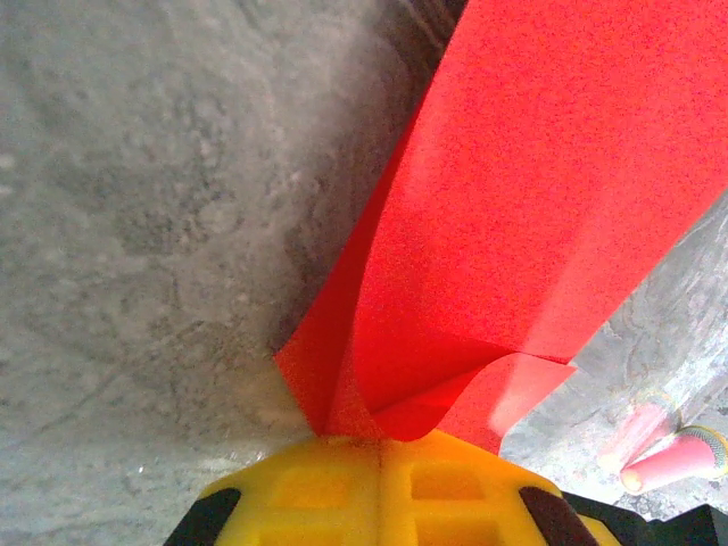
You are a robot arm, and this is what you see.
**Question:** At what distance from the camera does the spot at x=613, y=30 appear?
**Answer:** 2.4 inches

**Question:** How much depth separates the spot at x=594, y=109 from the spot at x=617, y=474?
**Answer:** 13.0 inches

**Question:** How far from the camera would you say the spot at x=705, y=94 is?
**Answer:** 3.2 inches

**Question:** Which has the larger distance to the camera, the spot at x=701, y=332 or the sheet at pixel x=512, y=228?
**Answer:** the spot at x=701, y=332

**Question:** Which is more close to camera, the spot at x=80, y=81 or the spot at x=407, y=458?
**Answer:** the spot at x=80, y=81

